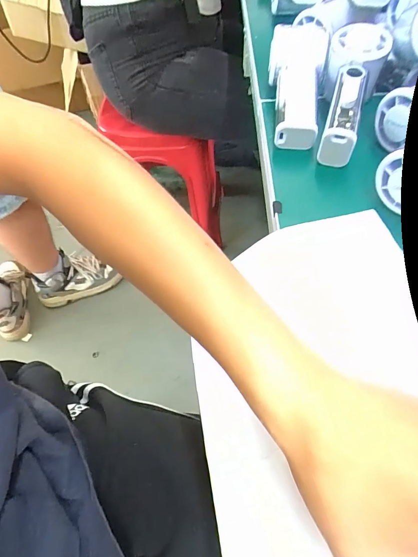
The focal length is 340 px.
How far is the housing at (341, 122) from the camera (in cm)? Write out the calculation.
Edge pixels: (359, 65), (331, 167)
Real size: about 10.0 cm
Apparent size = sqrt((359 - 331)^2 + (167 - 65)^2) = 106 px
Depth = focal length * real size / apparent size = 340 * 10.0 / 106 = 32.1 cm
